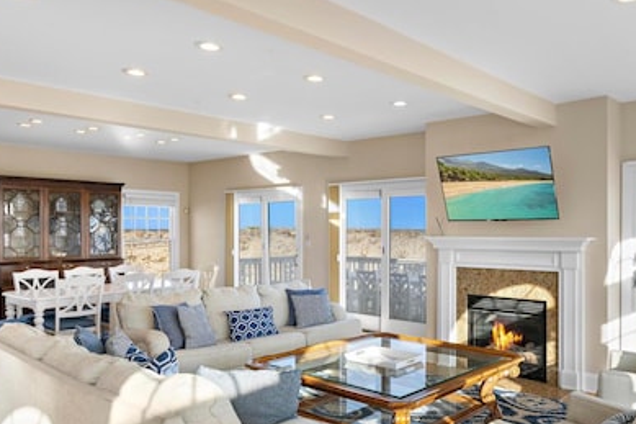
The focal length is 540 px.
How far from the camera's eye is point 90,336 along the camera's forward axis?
319 centimetres

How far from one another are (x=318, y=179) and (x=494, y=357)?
4.21m

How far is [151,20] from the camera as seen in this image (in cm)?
316

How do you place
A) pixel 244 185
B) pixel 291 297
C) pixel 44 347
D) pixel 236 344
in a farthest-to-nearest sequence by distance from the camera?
1. pixel 244 185
2. pixel 291 297
3. pixel 236 344
4. pixel 44 347

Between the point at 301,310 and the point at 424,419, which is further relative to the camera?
the point at 301,310

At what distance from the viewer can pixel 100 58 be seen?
12.6 ft

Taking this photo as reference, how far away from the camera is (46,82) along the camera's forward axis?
4.47m

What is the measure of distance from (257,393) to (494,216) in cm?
349

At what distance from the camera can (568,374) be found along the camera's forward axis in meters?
4.48

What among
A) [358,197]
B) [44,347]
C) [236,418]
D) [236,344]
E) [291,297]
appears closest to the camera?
[236,418]

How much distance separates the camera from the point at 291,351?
435 centimetres

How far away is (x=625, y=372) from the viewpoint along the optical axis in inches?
120

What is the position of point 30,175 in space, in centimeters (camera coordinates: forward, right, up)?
(802, -387, 48)

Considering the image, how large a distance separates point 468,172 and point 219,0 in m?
3.41

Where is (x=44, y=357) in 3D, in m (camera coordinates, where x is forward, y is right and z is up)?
(2.70, -1.25, -0.68)

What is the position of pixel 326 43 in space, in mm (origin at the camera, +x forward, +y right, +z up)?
(2767, 54, 850)

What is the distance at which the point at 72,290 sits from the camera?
6004 millimetres

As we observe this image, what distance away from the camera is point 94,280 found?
6100 mm

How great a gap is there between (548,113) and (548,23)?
1.80 metres

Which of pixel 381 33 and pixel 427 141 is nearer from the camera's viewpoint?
pixel 381 33

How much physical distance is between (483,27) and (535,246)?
2445 millimetres

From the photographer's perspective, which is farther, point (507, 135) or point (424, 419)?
point (507, 135)

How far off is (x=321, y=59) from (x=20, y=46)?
185 cm
